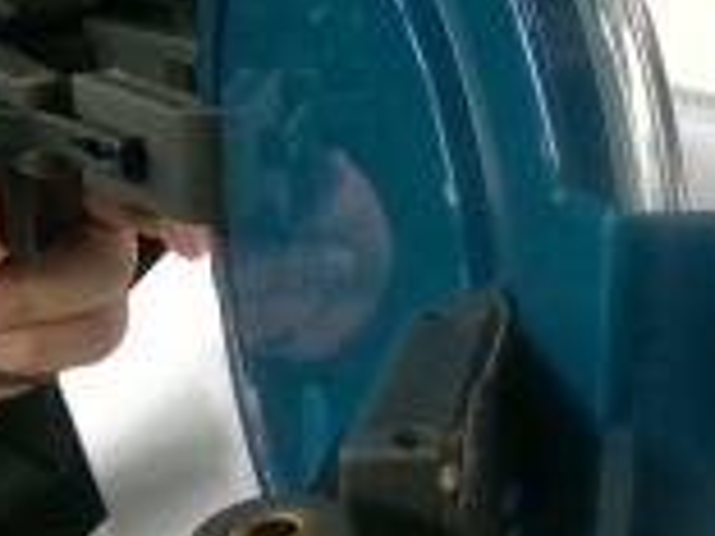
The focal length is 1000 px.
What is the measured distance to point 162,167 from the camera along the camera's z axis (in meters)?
0.21

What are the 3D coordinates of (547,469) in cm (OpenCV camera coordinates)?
(1.8, 1.9, 9.0)

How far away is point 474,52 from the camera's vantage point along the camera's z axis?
10.0cm

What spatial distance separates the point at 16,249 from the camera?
272mm

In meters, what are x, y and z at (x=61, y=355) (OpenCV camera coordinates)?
(-0.082, 0.026, 0.308)

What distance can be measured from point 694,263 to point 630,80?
20 mm

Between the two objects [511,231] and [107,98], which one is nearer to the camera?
[511,231]

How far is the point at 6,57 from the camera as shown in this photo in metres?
0.24

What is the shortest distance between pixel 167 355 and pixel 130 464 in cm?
6.7

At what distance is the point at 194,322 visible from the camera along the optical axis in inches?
20.40

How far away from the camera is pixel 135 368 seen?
53.1 centimetres

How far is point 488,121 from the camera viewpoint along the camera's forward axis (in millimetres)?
99

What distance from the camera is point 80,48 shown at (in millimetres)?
275

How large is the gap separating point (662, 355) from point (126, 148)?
0.15 metres

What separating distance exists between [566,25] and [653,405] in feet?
0.12
